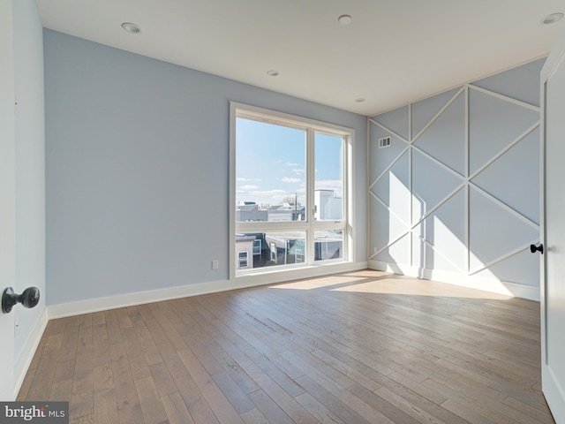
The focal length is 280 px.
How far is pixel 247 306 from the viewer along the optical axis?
3369 mm

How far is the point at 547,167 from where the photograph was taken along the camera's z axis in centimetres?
170

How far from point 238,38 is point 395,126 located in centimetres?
333

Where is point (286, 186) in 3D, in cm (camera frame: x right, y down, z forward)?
(7, -43, 485)

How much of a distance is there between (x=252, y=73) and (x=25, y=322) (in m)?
3.61

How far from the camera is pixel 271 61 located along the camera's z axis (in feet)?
11.8

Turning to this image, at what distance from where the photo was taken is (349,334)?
2605mm

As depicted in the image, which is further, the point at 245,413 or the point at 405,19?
the point at 405,19

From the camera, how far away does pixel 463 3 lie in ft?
8.48

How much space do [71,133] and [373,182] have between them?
483 cm

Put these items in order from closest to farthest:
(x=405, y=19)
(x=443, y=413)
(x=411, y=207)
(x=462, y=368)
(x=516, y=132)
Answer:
(x=443, y=413) → (x=462, y=368) → (x=405, y=19) → (x=516, y=132) → (x=411, y=207)

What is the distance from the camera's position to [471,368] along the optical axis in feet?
6.63

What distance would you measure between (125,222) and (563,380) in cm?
383

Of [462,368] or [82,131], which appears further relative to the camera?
[82,131]

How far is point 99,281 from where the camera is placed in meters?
3.18

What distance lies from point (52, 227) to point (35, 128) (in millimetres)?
1007

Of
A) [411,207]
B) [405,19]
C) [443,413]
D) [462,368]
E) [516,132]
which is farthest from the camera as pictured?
[411,207]

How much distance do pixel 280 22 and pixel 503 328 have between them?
12.1ft

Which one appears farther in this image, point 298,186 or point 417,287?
point 298,186

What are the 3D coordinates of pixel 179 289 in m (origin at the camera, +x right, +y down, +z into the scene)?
(-1.33, 1.00, 3.66)

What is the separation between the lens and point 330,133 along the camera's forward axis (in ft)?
17.7

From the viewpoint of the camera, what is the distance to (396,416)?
1556 millimetres

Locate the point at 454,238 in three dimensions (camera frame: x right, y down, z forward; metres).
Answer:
(2.64, 0.41, 4.36)
